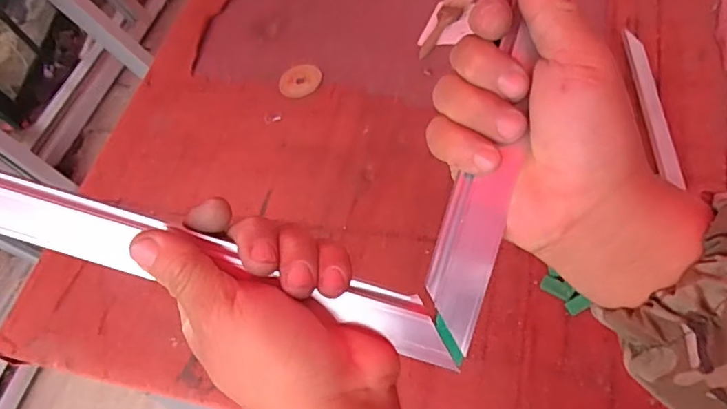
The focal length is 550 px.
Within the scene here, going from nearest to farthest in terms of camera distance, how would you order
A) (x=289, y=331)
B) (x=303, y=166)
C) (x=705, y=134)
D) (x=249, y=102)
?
(x=289, y=331), (x=705, y=134), (x=303, y=166), (x=249, y=102)

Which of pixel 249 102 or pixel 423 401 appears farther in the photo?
pixel 249 102

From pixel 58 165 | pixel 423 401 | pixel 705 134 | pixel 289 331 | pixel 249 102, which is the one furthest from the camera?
pixel 58 165

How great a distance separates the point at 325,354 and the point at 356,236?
0.582 meters

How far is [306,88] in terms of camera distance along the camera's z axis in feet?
3.233

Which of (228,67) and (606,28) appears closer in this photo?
(606,28)

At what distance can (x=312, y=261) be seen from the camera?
25.0cm

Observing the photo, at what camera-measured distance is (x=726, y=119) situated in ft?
2.524

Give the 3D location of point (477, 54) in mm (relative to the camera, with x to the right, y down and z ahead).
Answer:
(52, -69, 253)

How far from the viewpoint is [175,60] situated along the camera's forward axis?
1095 millimetres

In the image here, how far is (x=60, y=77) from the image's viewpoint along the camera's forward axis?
88.57 inches

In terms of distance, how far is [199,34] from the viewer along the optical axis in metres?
1.109

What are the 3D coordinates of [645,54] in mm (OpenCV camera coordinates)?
(438, -234, 854)

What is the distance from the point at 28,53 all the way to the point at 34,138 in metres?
0.461

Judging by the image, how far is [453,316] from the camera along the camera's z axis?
26.0 centimetres

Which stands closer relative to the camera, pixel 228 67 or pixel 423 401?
pixel 423 401

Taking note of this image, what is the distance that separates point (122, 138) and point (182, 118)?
4.41 inches

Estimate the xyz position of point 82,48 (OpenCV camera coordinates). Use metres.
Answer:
(-1.172, -0.650, 2.292)

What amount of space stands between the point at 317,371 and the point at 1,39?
2.815 meters

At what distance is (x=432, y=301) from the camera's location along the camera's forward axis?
0.263 m

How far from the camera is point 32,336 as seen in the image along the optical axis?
33.31 inches

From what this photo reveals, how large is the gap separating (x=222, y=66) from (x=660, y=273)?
3.147ft

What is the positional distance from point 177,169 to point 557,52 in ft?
2.689
